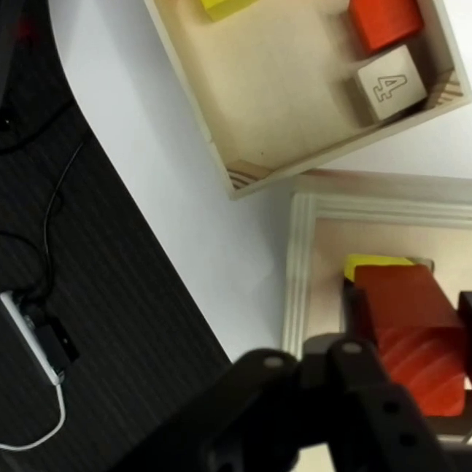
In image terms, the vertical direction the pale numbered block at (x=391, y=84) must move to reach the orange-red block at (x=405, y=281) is down.
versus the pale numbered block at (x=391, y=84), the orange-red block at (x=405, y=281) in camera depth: closer
